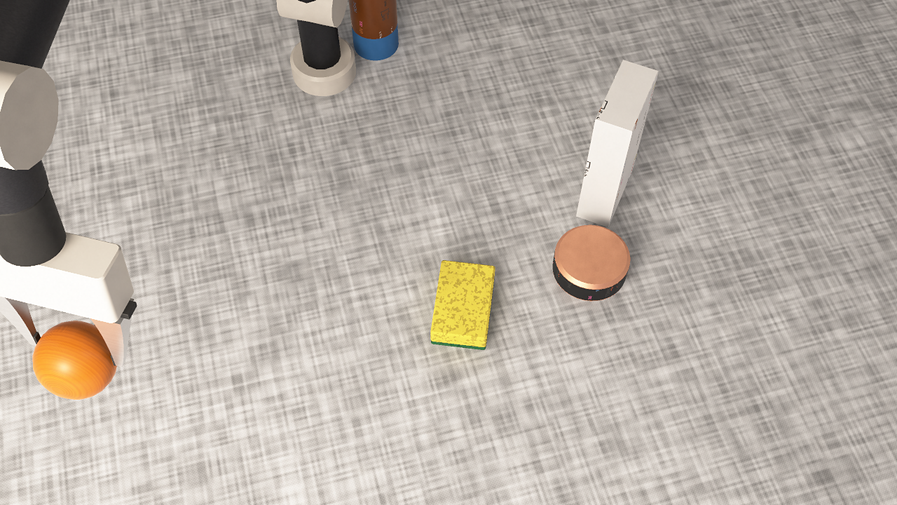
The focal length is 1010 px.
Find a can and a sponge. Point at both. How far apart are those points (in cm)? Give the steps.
Can: at (591, 262), depth ≈ 112.7 cm
Sponge: at (462, 305), depth ≈ 110.6 cm
Difference in the image plane ≈ 15.1 cm
Depth difference = 112.7 - 110.6 = 2.1 cm
Distance = √(difference in the image plane² + depth difference²) = √(15.1² + 2.1²) = 15.2 cm
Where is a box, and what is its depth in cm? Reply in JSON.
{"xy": [615, 142], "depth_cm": 106.3}
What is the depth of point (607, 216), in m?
1.18
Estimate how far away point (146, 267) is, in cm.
116.3
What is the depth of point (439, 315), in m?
1.10
